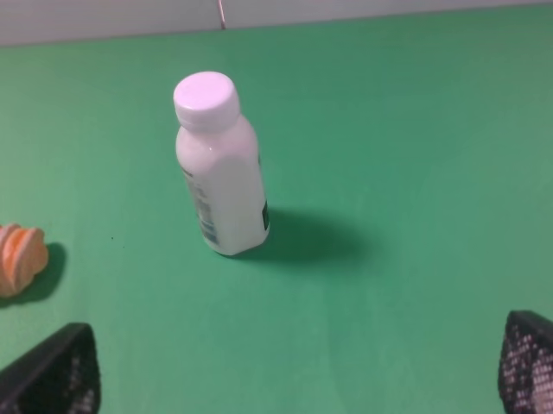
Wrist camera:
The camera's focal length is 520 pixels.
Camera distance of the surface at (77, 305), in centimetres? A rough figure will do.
Looks like 42 cm.

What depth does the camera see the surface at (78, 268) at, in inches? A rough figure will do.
Approximately 17 in.

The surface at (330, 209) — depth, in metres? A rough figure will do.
It's 0.46 m away.

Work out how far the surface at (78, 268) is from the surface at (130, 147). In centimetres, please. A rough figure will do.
It's about 14 cm.

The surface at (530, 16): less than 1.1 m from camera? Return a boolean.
true

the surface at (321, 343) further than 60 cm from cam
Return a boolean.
false

